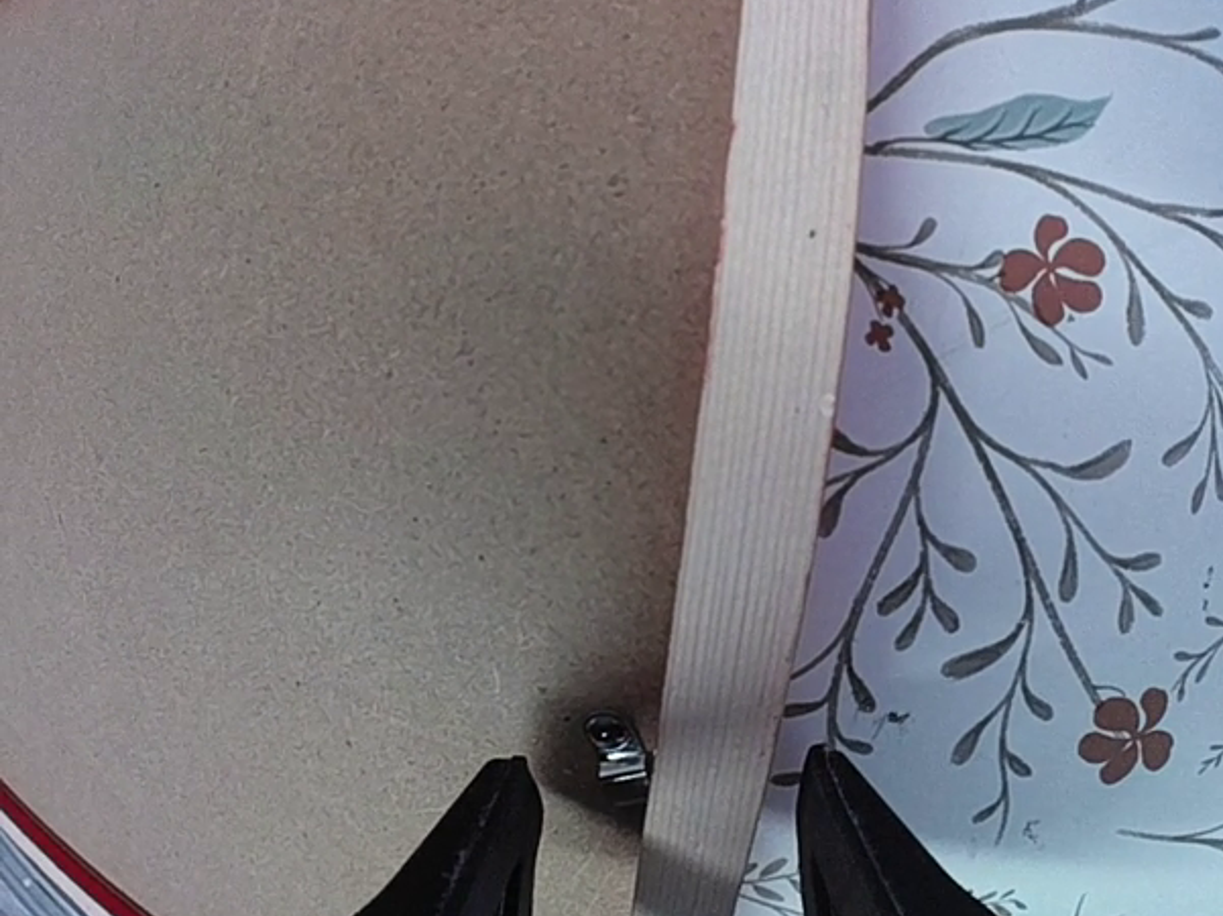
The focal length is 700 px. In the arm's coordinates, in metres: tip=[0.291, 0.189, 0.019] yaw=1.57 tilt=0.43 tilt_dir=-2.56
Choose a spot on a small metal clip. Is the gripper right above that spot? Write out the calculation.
Small metal clip: pixel (625, 762)
Going straight down, the gripper lands at: (664, 789)
Error right in the picture ~ -0.008 m
Error up in the picture ~ -0.001 m
Picture right, in the arm's axes = (cos(yaw), sin(yaw)) = (cos(1.57), sin(1.57)) = (0.001, 1.000)
Picture up, in the arm's axes = (-sin(yaw), cos(yaw)) = (-1.000, 0.001)
Move = error right * picture right + error up * picture up = -0.008 * (0.001, 1.000) + (-0.001) * (-1.000, 0.001) = (0.001, -0.008) m
New position = tip + move = (0.291, 0.189) + (0.001, -0.008) = (0.292, 0.181) m
Distance to move = sqrt(0.001**2 + (-0.008)**2) = 0.008 m
Lined up (within 0.02 m)? 0.008 < 0.02, so yes
